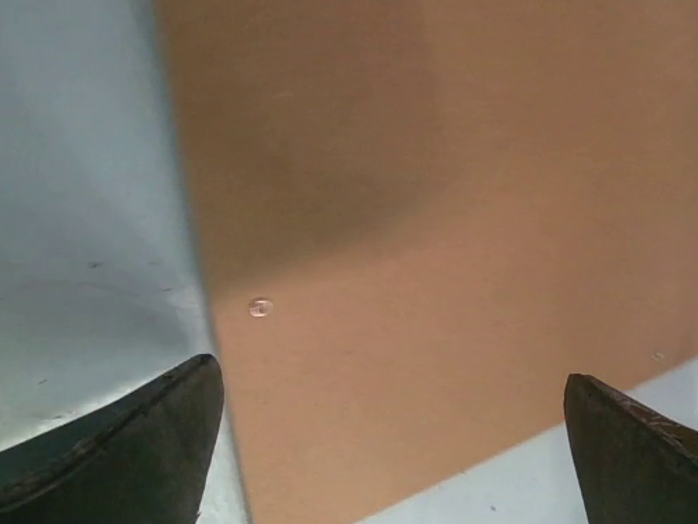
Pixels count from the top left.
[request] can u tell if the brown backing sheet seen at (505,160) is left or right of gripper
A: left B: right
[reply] B
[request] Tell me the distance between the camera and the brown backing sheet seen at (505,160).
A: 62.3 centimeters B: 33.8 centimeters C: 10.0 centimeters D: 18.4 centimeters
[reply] D
